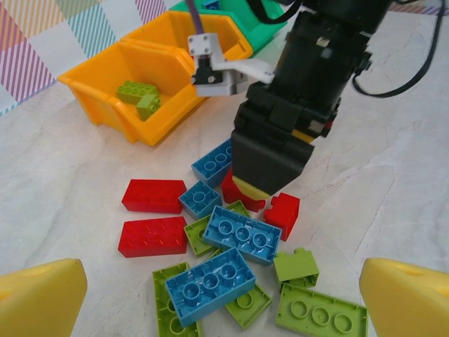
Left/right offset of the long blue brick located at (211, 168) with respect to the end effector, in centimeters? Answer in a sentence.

For the fingers to line up with the long blue brick located at (211, 168), the hand should shift 1.0 centimeters left.

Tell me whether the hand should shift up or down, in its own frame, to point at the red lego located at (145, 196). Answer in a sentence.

For pointing at the red lego located at (145, 196), the required vertical shift in gripper coordinates is down.

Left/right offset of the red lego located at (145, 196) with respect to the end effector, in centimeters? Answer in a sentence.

For the fingers to line up with the red lego located at (145, 196), the hand should shift 8.1 centimeters left.

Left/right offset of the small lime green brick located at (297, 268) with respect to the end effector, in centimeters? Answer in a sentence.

For the fingers to line up with the small lime green brick located at (297, 268), the hand should shift 5.9 centimeters right.

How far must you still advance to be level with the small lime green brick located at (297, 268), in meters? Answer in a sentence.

The along-axis distance from the fingertips to the small lime green brick located at (297, 268) works out to 0.090 meters.

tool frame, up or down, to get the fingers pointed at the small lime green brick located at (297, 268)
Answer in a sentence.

In the gripper's own frame, pointing straight at the small lime green brick located at (297, 268) requires the gripper to move down.

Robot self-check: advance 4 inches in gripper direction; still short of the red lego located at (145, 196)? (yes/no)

Yes.

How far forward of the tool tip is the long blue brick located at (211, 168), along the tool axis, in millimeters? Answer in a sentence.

Looking down the gripper's axis, the fingertips are behind the long blue brick located at (211, 168) by 207 millimeters.

